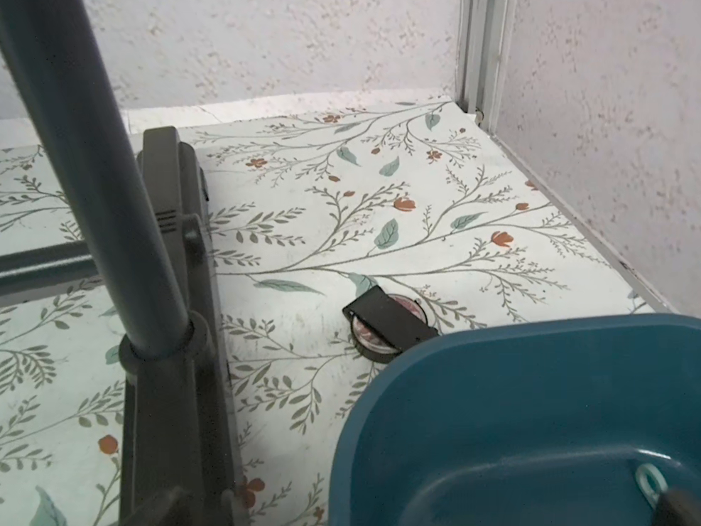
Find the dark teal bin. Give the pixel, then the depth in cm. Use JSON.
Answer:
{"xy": [486, 362], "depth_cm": 16.7}

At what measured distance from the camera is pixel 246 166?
1.277ft

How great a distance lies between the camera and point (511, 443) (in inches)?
7.46

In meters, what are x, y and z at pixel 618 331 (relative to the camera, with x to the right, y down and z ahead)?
(0.098, 0.023, 0.161)

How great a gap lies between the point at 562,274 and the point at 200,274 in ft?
0.675

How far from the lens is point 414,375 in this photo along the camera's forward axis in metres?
0.161

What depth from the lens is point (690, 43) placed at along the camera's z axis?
260 millimetres

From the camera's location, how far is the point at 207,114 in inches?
18.50

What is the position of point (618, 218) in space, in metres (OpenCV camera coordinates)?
(0.214, -0.033, 0.350)

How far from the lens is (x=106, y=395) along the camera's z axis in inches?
9.46

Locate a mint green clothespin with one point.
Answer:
(649, 488)

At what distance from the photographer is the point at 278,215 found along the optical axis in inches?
13.30

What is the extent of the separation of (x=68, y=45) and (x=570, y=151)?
0.372m

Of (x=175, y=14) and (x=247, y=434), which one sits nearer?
(x=247, y=434)

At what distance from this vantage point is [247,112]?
470 millimetres

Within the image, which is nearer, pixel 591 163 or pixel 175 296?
pixel 175 296

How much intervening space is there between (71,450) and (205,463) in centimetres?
8.3

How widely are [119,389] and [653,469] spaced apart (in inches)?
9.29

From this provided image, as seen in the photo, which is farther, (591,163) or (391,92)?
(391,92)
